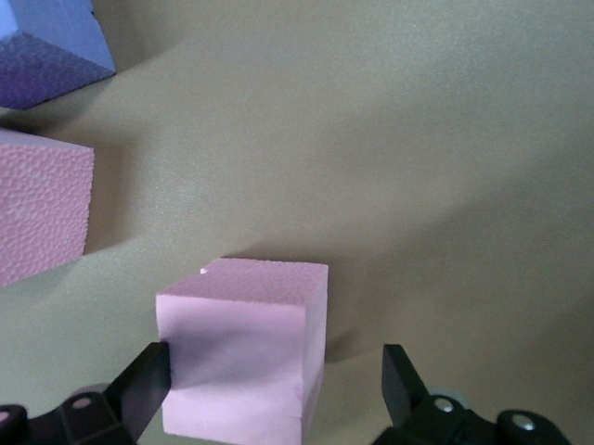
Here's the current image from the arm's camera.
[INFO] end effector centering move for the pink cube at (240, 361) (cm): 1.2 left, 1.3 up
